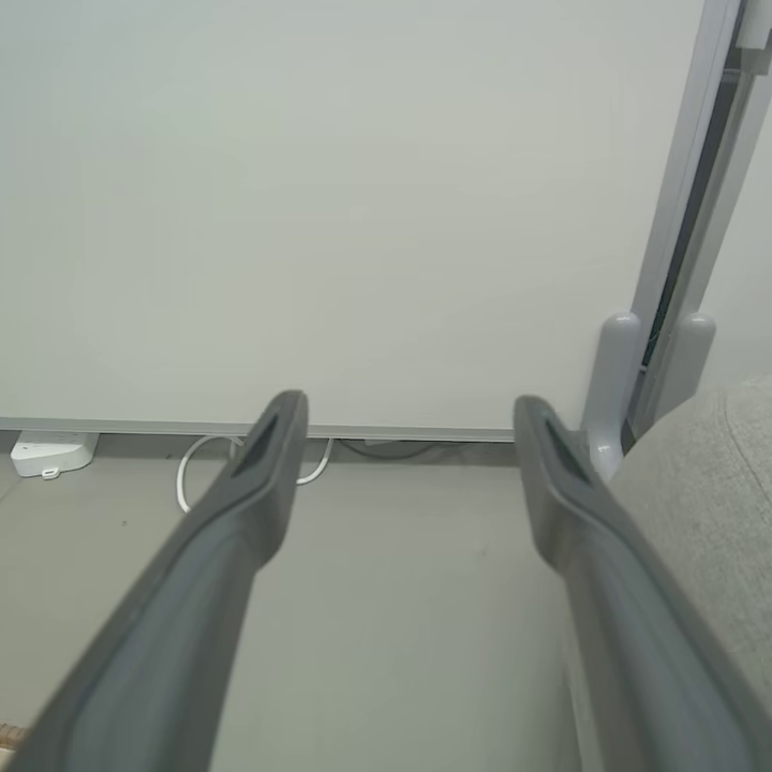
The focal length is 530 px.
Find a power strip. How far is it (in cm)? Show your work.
Pixel: (49, 450)
Edges: (10, 455), (93, 456)
Apparent size = sqrt((93 - 10)**2 + (456 - 455)**2) = 83 px
Actual size ~ 10.3 cm
Depth = focal length * actual size / apparent size = 530 * 10.3 / 83 = 65.8 cm
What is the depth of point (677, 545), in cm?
24.0
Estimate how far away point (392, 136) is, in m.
0.466
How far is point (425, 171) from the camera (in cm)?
48.1
